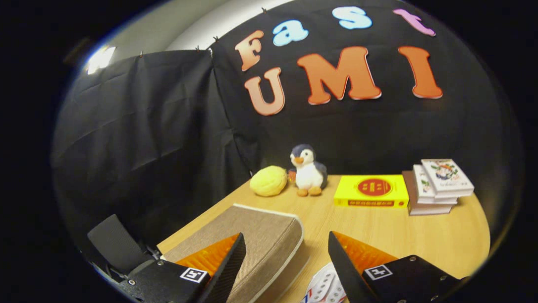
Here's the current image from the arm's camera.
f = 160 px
The width of the small yellow plush toy is 16.0 centimeters.
The estimated width of the plush penguin is 12.2 centimeters.
The z-distance from the camera to the plush penguin is 63.8 centimeters.
